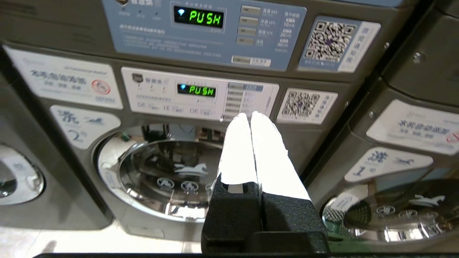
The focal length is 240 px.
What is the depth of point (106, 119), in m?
0.50
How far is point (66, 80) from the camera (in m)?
0.43
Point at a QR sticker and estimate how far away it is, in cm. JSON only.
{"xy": [332, 34], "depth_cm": 35.3}
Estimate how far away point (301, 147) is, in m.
0.57
